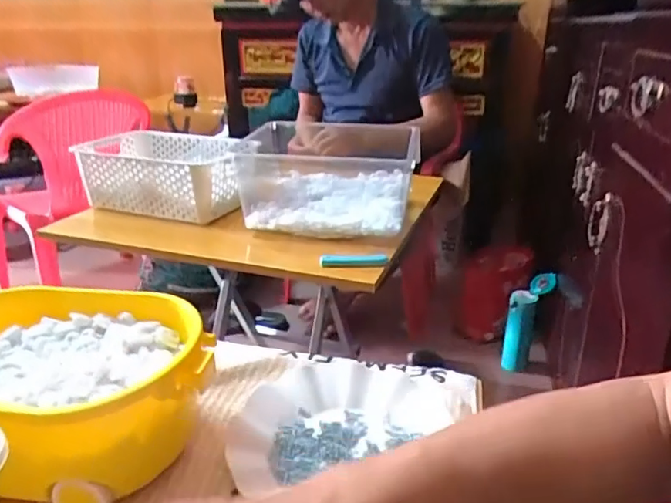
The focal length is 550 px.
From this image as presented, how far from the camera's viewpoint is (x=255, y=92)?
181.3 cm

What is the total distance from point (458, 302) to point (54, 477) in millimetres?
1331

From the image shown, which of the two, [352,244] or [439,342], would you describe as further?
[439,342]

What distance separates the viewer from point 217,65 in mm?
2423

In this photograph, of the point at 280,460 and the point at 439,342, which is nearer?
the point at 280,460

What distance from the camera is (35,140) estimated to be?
1.414m

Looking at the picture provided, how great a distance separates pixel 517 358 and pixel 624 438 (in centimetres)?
111.9

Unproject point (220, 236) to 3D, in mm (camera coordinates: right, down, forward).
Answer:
(-190, -25, 910)

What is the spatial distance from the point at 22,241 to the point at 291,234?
1.289 metres

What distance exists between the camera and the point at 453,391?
518 millimetres

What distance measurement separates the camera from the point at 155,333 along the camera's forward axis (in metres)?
0.468

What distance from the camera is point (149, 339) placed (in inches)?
18.21

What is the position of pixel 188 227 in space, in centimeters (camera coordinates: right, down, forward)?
(-25.0, -4.0, 93.2)

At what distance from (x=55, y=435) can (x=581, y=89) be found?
136.3 centimetres

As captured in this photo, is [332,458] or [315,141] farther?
[315,141]

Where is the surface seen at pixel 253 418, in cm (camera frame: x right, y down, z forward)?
(-7.0, 14.2, 46.7)

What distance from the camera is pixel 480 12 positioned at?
1633mm

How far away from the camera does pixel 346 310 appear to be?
1567 millimetres

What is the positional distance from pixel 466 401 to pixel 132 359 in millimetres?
295

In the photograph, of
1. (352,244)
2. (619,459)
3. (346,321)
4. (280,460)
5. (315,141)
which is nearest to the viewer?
(619,459)

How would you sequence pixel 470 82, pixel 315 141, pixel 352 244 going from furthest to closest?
pixel 470 82 → pixel 315 141 → pixel 352 244

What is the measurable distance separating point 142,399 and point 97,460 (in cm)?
5.2

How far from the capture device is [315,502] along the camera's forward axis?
0.273 m
